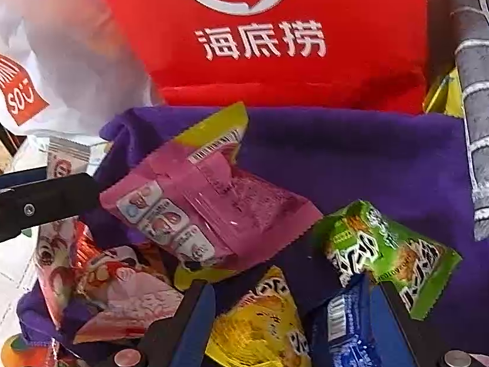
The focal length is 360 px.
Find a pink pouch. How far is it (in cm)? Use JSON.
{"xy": [214, 207], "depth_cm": 19.7}
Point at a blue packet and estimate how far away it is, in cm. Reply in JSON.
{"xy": [344, 349], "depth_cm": 15.8}
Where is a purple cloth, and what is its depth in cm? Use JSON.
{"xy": [374, 161], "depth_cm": 25.1}
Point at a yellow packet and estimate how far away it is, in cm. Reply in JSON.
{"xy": [261, 336], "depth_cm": 14.6}
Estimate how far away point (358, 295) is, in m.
0.169
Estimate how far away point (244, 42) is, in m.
0.234
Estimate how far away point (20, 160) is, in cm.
39.1
